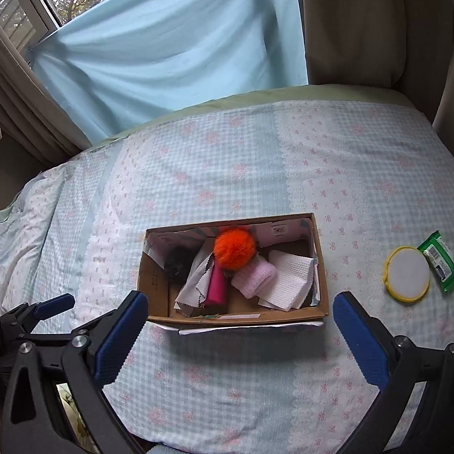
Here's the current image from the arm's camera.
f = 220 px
1. Can you estimate how wide the pompom actually is, in centimetres?
7.1 centimeters
2. Find the distance between the green packet and the camera. Report lengths in centimetres.
32.6 centimeters
